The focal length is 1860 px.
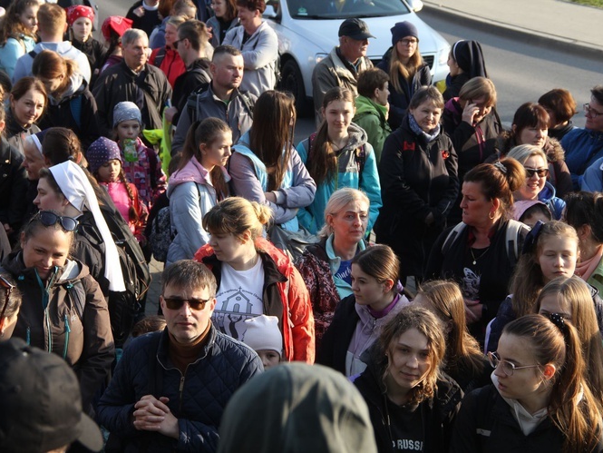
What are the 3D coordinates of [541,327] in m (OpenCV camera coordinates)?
(1.14, 0.48, 8.82)

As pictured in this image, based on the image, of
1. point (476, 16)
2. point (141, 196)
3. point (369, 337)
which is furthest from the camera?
point (476, 16)

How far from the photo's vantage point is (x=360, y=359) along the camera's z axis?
384 inches

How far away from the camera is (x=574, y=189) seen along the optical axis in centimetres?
1613

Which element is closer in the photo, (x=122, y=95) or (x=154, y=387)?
(x=154, y=387)

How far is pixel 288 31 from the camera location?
27.4 m

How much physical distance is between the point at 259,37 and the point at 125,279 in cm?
793

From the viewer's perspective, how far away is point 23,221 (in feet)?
46.8

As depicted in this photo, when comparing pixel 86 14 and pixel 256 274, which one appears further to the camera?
pixel 86 14

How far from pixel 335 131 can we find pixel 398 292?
371 centimetres

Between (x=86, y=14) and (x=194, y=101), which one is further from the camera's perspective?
(x=86, y=14)

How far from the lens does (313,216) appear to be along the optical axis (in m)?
15.0

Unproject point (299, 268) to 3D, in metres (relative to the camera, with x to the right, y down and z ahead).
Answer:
(-0.01, 0.27, 11.97)

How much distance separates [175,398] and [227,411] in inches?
195

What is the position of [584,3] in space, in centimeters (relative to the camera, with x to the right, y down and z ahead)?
(633, -499, 4157)

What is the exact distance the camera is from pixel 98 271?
11.6 metres

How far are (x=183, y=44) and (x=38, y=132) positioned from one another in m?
4.59

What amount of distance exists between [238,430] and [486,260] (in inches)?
334

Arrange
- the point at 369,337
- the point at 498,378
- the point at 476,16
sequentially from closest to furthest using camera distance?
the point at 498,378 < the point at 369,337 < the point at 476,16

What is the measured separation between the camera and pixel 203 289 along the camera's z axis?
925cm

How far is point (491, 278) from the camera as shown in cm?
1210

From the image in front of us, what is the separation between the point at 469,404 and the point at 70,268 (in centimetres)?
263

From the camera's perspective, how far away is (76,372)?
33.8 feet
